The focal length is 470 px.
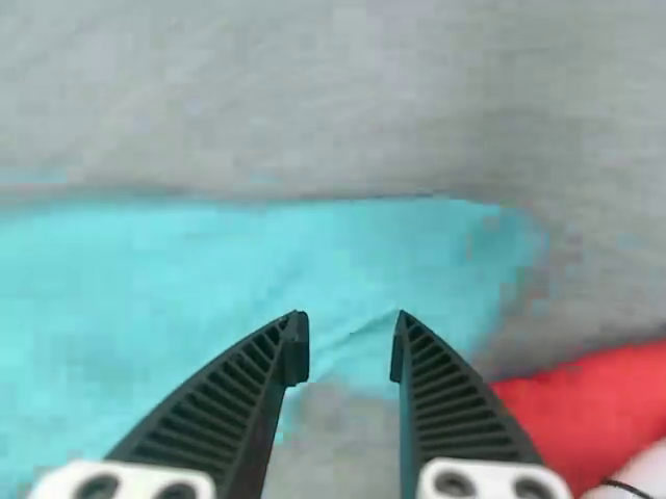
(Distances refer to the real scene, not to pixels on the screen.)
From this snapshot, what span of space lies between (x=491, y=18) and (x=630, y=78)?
77mm

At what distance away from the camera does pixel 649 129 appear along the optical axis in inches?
9.34

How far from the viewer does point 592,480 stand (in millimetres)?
195

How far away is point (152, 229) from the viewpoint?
22.1cm

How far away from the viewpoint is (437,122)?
232 millimetres

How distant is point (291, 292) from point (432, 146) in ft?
0.325

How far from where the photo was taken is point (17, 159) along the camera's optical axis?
0.724 feet

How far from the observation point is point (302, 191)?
0.741 ft

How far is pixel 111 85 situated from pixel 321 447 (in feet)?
0.650

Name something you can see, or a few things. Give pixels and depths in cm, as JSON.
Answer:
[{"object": "teal shirt", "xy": [208, 270], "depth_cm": 22.0}, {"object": "red shirt", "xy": [583, 405], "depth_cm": 20.0}]

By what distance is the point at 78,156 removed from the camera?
22.2 cm

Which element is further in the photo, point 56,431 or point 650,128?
point 650,128

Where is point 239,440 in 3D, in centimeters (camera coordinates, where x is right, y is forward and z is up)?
(-1.9, 8.7, -3.5)

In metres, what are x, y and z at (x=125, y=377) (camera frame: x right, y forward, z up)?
(-0.099, 0.214, -0.058)

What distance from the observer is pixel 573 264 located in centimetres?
22.9

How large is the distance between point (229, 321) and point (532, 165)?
0.541 ft
